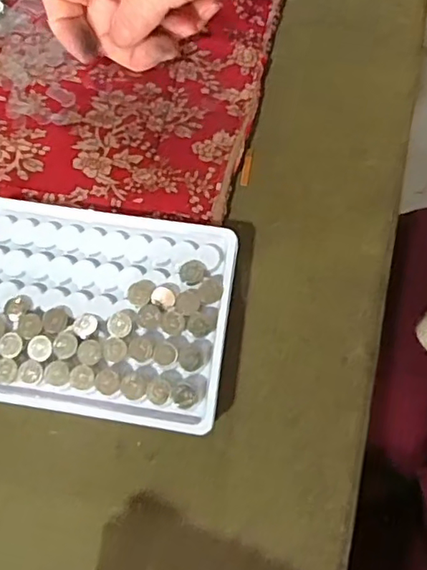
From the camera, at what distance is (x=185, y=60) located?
0.310m

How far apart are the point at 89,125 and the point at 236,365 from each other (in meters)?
0.150

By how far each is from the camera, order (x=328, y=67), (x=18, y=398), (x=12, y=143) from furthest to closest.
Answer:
(x=328, y=67)
(x=12, y=143)
(x=18, y=398)

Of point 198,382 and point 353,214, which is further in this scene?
point 353,214

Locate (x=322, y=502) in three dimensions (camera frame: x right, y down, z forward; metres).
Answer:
(0.049, 0.096, 0.274)

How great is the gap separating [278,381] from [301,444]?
1.19 inches

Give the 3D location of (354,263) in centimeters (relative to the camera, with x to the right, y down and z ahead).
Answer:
(7.4, -1.4, 29.6)

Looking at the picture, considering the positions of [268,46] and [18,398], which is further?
[268,46]

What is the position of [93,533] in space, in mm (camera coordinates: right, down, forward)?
(-55, 109, 269)

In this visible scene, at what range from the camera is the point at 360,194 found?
304 millimetres

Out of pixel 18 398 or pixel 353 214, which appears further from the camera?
pixel 353 214

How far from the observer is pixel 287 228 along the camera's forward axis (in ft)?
0.978

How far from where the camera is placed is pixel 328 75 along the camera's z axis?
32.1 centimetres

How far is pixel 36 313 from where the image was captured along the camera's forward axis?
262 mm

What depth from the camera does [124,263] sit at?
0.891 feet

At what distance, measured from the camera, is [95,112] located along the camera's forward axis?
0.299m

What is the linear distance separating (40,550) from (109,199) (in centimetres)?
16.7

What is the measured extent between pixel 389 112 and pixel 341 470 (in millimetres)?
193

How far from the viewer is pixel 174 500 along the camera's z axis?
0.271 meters

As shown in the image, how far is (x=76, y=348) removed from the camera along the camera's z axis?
0.843ft

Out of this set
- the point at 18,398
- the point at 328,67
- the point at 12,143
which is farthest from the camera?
the point at 328,67

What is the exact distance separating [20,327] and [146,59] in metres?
0.156

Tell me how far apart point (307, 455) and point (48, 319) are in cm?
13.8
